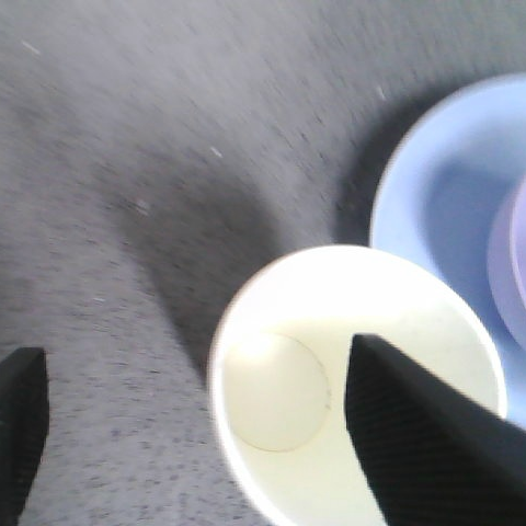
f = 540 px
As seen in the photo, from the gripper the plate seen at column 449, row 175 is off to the right.
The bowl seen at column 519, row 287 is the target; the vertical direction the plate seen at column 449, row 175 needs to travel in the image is down.
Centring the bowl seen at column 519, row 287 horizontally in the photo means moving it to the left.
